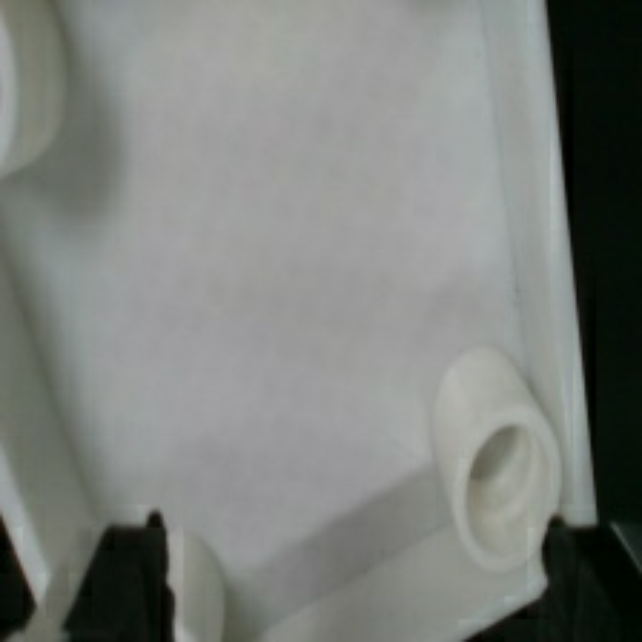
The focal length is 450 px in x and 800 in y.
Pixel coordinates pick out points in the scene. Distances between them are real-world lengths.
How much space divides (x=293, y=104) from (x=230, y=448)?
7.0 centimetres

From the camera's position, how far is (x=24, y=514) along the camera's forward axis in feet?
0.427

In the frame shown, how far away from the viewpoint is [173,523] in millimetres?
164

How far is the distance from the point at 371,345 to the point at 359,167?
0.114 ft

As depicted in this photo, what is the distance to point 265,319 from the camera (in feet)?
0.498

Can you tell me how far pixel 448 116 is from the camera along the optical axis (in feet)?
0.468

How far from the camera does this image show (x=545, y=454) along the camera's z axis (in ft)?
0.463

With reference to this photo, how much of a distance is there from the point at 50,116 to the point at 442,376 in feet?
0.430

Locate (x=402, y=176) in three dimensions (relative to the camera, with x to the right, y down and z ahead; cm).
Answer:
(2.5, -2.5, 14.5)

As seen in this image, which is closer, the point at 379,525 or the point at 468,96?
the point at 468,96

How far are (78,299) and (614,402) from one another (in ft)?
0.615

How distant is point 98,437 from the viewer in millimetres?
156

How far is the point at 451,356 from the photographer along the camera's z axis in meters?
0.158

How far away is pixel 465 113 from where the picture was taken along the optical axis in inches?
5.62

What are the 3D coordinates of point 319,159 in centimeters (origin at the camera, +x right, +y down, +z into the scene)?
(-0.2, -2.8, 14.3)

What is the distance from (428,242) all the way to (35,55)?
4.64 inches

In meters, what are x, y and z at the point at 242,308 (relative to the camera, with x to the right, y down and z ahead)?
(-0.028, -0.001, 0.151)

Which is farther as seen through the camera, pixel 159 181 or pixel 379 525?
pixel 379 525

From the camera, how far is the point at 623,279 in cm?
15.7

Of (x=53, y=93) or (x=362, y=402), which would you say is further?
(x=362, y=402)

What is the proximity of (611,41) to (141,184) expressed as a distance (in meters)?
0.149
